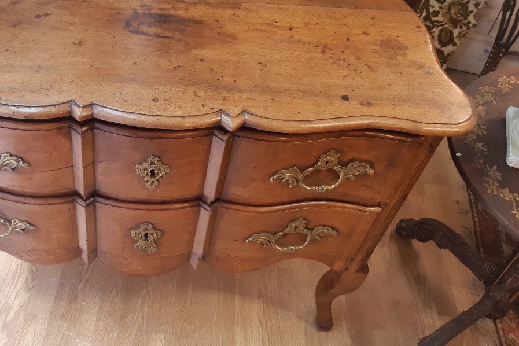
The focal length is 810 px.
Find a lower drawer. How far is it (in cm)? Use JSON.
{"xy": [286, 234], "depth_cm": 175.6}
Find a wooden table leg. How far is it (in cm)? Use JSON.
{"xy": [447, 243], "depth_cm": 210.5}
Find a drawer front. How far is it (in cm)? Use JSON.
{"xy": [318, 168], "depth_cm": 160.4}
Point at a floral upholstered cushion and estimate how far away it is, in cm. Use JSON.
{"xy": [449, 3], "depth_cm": 256.7}
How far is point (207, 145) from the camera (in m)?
1.566
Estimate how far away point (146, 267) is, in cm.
182.3
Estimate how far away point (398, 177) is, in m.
1.634
